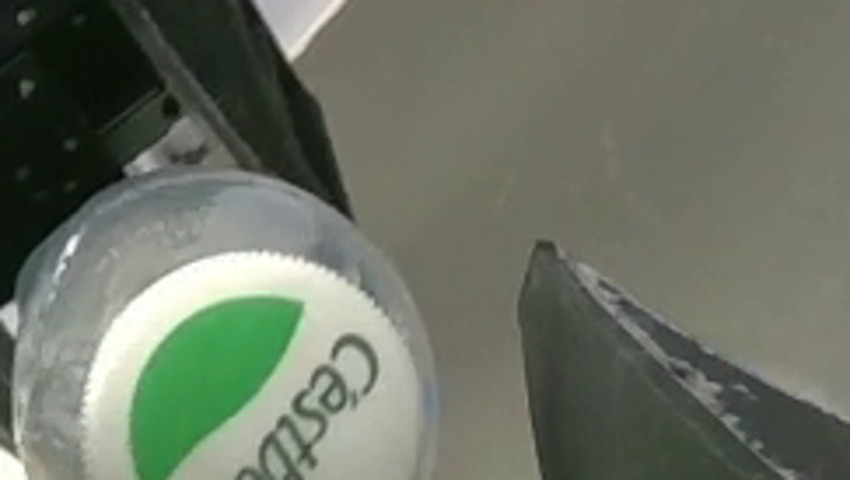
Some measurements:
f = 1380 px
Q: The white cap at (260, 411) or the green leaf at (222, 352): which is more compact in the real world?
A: green leaf
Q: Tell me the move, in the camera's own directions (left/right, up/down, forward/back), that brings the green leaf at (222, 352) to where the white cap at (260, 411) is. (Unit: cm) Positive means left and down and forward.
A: (-0.3, 0.6, 0.1)
